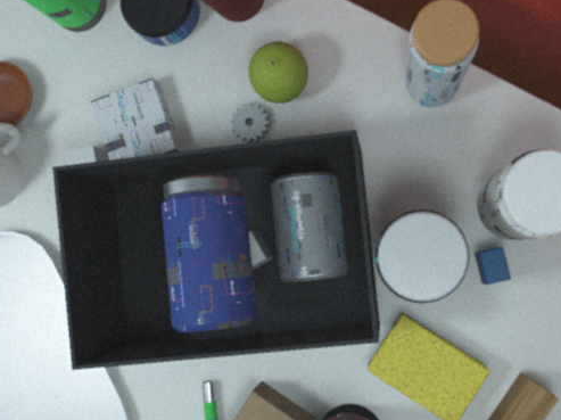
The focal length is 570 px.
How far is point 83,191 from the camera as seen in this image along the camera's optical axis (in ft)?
2.082

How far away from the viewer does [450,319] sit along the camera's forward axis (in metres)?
0.624

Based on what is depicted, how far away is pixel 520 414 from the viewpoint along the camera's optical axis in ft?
1.857

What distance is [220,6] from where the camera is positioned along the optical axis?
628 millimetres

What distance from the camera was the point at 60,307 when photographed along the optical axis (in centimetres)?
70.6

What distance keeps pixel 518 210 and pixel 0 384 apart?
0.625 m

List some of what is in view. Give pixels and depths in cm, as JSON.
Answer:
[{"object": "block", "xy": [492, 265], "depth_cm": 58.6}, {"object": "box", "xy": [137, 122], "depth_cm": 68.1}]

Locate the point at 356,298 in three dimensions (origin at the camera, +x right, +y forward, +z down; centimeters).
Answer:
(8.7, 64.2, 10.1)

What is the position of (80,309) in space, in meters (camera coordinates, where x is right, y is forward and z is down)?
(-0.200, 0.596, 0.101)

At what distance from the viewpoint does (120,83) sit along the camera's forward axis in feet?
2.345

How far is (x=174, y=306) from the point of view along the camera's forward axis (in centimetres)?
54.1

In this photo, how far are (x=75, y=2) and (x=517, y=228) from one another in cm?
52.9

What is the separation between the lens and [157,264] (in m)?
0.688

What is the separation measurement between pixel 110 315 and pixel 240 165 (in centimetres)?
22.1
